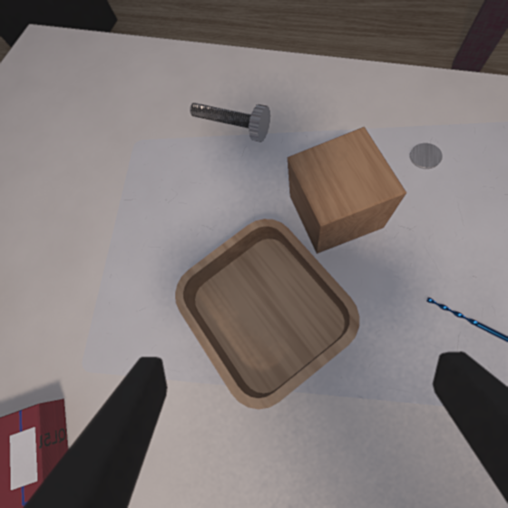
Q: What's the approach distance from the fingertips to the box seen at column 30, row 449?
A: 53 millimeters.
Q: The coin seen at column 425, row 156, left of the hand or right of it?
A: Right.
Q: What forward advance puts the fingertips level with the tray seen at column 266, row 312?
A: 109 millimeters.
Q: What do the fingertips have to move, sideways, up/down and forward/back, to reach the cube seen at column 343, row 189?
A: 38 millimeters right, 38 millimeters up and 108 millimeters forward.
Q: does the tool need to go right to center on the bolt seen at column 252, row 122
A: No.
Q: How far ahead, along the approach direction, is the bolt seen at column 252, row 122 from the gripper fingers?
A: 189 millimeters.
